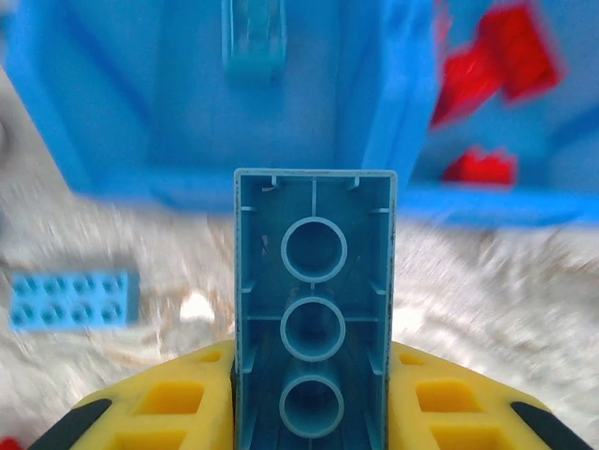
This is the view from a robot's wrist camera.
Q: Grasp planning: width of the lighter blue eight-stud brick at pixel <73, 301>?
A: Something like 3.2cm.
Q: Is the bright blue bin at pixel <187, 131> nearer to the camera than the mid-blue brick at pixel <314, 282>, or the other way round?
A: Closer: the mid-blue brick
Q: Which is nearer to us in this shot, the marbled tabletop at pixel <487, 282> or the lighter blue eight-stud brick at pixel <73, 301>?
A: Closer: the lighter blue eight-stud brick
